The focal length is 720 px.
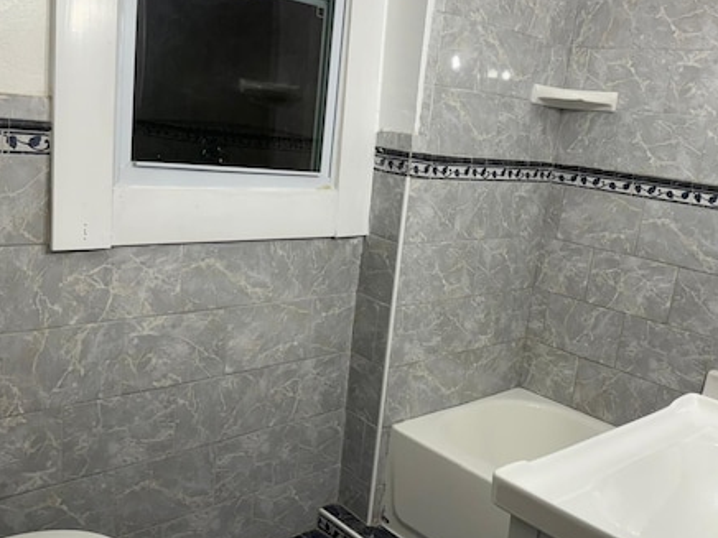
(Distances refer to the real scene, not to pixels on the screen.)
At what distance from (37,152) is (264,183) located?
2.18 ft

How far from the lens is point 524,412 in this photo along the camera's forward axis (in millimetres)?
2704

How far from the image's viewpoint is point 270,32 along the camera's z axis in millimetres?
2033

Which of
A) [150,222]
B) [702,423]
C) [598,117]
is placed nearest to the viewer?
[702,423]

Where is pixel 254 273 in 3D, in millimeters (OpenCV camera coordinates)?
(-300, 14, 2061)

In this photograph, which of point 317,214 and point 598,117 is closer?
point 317,214

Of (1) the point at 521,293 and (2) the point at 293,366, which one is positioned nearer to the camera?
(2) the point at 293,366

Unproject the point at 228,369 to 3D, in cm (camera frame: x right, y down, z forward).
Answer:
(-38, 29, 207)

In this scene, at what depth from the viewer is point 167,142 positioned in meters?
1.87

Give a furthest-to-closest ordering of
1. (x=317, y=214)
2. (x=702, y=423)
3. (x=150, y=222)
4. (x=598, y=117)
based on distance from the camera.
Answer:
(x=598, y=117)
(x=317, y=214)
(x=150, y=222)
(x=702, y=423)

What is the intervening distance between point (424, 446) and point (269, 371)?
0.55 metres

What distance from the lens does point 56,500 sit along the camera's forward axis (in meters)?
1.81

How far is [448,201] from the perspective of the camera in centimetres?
233

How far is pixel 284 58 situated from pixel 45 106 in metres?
0.73

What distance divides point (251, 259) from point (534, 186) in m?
1.16

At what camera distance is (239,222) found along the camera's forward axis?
198 centimetres

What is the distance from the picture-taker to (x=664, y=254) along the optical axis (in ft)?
7.83

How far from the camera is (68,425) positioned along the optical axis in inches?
70.5

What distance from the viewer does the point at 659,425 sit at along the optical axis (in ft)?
4.75

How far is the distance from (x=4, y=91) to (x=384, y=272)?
3.88 ft

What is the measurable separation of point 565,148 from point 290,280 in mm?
1191

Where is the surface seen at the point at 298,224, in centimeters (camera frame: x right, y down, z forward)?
(-18, -13, 212)
